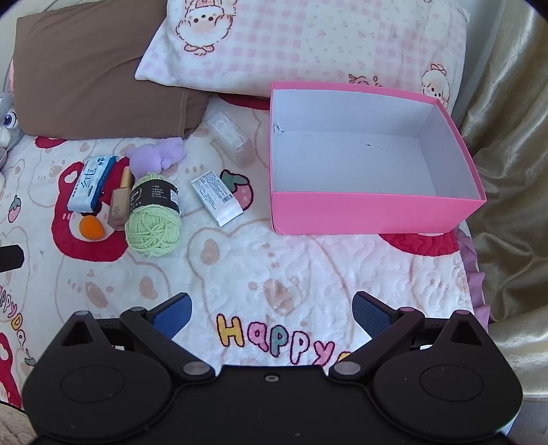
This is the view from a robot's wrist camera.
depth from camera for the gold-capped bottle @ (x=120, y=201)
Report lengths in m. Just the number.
0.360
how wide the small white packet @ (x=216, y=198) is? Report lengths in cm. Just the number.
4.2
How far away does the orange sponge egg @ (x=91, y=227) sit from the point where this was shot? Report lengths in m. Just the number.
0.345
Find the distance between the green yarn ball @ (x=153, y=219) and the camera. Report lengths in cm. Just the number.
30.2
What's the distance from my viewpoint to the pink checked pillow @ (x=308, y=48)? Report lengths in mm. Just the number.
357
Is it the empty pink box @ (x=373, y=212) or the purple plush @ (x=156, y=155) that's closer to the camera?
empty pink box
